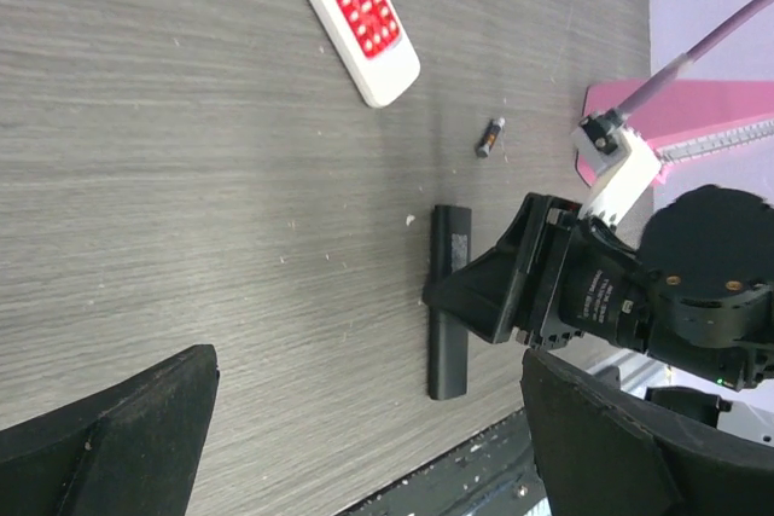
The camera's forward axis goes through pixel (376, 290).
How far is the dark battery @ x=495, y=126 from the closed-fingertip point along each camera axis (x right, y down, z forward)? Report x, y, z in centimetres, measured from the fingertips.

(10.7, -16.2, 30.3)

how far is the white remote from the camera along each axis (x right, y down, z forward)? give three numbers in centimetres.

(-0.4, -16.9, 33.5)

